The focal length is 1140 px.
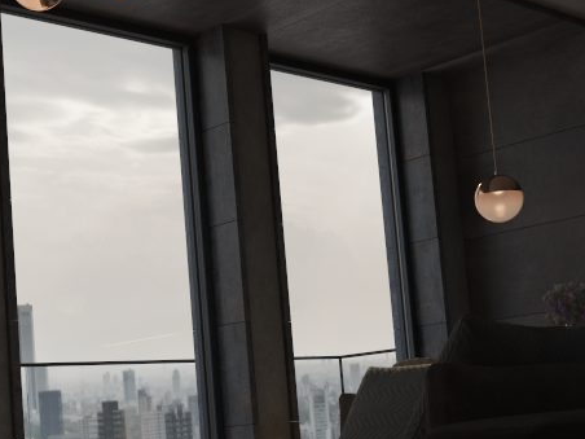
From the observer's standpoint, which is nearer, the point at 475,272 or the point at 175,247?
the point at 175,247

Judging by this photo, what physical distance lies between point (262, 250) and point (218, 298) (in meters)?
0.39

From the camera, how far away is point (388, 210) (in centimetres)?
825

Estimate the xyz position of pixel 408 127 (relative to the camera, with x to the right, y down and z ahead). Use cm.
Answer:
(83, -66, 836)

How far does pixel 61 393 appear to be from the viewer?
19.7 ft

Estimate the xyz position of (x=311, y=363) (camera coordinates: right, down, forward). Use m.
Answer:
(0.12, 0.94, 7.40)

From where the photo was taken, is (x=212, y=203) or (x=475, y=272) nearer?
(x=212, y=203)

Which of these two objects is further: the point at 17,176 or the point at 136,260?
the point at 136,260

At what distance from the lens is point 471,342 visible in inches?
87.6

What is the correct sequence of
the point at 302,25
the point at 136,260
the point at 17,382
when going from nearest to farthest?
1. the point at 17,382
2. the point at 136,260
3. the point at 302,25

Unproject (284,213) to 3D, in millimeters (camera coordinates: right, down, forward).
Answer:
(-57, -39, 7480)

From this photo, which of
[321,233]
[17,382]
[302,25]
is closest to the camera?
[17,382]

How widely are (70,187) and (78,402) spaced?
119 cm

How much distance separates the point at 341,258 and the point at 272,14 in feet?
5.85

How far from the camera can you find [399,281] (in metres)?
8.19

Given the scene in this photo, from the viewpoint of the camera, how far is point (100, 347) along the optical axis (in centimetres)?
625

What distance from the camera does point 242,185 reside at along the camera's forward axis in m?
6.88

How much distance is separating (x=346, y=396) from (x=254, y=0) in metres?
3.07

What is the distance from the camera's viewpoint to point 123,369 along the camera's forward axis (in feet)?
20.8

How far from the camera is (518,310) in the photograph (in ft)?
26.2

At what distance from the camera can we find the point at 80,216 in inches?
249

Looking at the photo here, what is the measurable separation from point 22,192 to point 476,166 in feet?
11.7

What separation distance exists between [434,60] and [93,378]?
3428 millimetres
